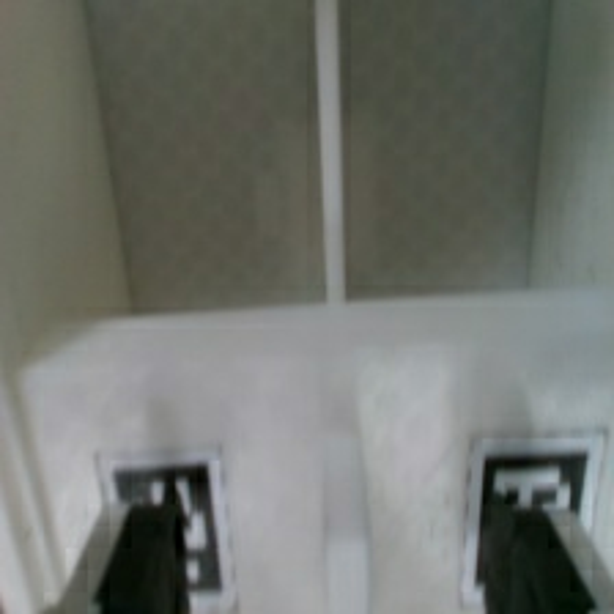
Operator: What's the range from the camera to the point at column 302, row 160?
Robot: 12.4 centimeters
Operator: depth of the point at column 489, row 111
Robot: 12.1 centimeters
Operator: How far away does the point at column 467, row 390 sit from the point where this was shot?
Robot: 8.1 centimeters
